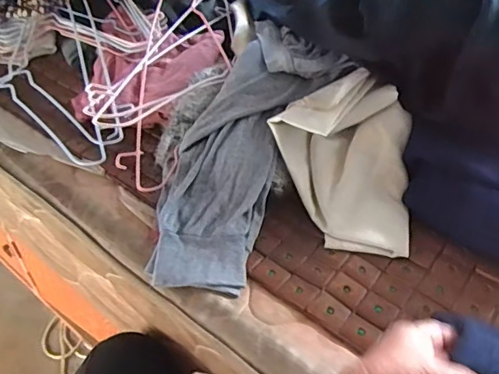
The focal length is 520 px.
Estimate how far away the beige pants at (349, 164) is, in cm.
63.6
